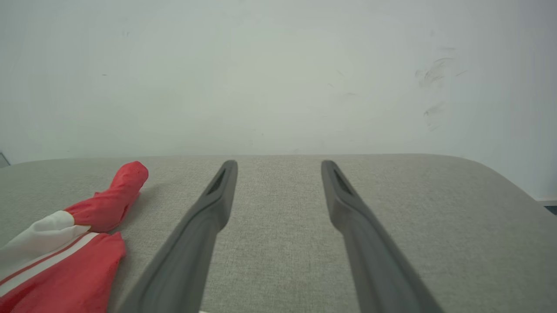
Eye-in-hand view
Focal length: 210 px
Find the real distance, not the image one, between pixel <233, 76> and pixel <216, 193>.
50.3 cm

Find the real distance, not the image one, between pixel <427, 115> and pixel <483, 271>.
44.8 cm

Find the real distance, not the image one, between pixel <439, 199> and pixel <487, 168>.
18.2 cm

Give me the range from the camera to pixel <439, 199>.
27.4 cm

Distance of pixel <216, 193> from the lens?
8.5 cm

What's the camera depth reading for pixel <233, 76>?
53.3 cm

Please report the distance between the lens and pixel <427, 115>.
53.6 cm

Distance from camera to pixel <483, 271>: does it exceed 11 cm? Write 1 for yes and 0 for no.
1

